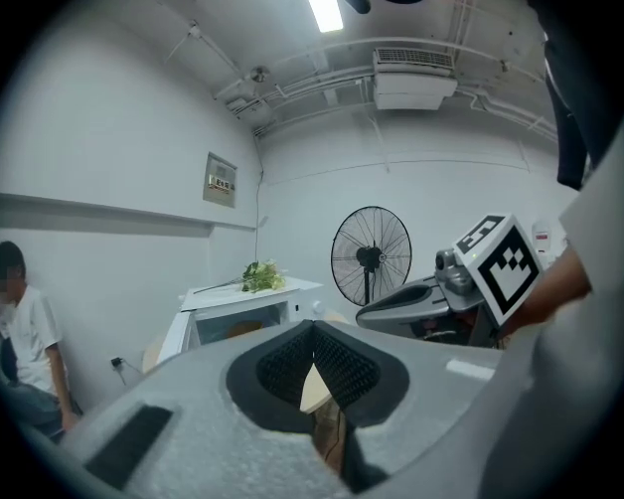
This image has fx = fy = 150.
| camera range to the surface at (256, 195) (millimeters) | 2063 |
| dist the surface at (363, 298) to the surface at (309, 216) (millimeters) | 1180 |
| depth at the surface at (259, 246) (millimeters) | 2071 |
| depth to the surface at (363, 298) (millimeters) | 1161 |
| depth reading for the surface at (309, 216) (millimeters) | 1872 |
